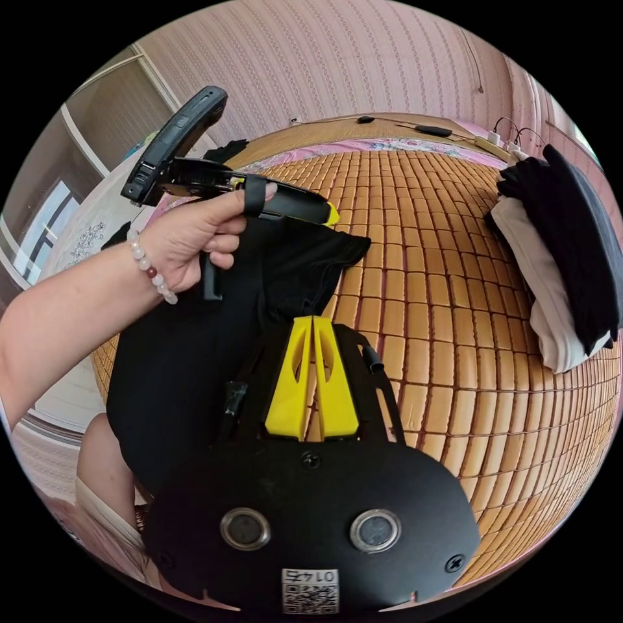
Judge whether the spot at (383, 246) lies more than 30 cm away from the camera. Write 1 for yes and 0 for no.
0
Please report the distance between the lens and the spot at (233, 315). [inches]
I'd say 8.0 in.
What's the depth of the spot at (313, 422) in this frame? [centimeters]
Depth: 13.4 cm.
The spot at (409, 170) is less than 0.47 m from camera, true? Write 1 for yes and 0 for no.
1
